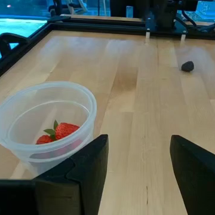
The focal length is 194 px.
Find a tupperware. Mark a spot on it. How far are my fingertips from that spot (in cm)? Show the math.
Where the fingertips would meet: pixel (140, 143), depth: about 11.0 cm
Tupperware: pixel (43, 122), depth: about 25.5 cm
Forward = object depth - fingertip depth = 25.5 - 11.0 = 14.5 cm
Right of the fingertips: about -11.5 cm
Down from the fingertips: about -0.1 cm
Distance = sqrt(forward^2 + right^2 + down^2) = sqrt(14.5^2 + (-11.5)^2 + (-0.1)^2) = 18.5 cm
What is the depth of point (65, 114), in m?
0.272
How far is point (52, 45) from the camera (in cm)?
53.8
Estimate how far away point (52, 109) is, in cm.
26.0
